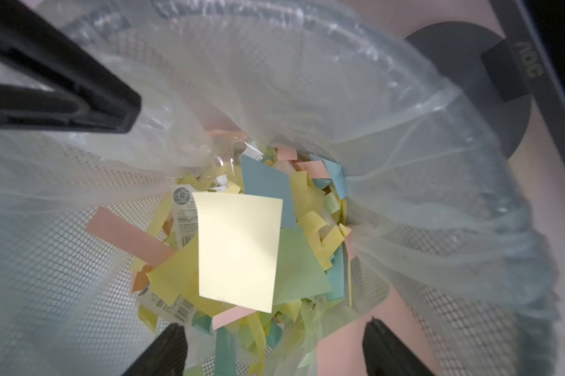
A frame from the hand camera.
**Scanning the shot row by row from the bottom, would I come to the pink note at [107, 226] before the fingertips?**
no

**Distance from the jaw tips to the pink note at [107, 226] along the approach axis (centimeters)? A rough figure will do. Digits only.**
8

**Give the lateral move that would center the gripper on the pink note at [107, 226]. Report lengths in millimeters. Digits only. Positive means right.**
-113

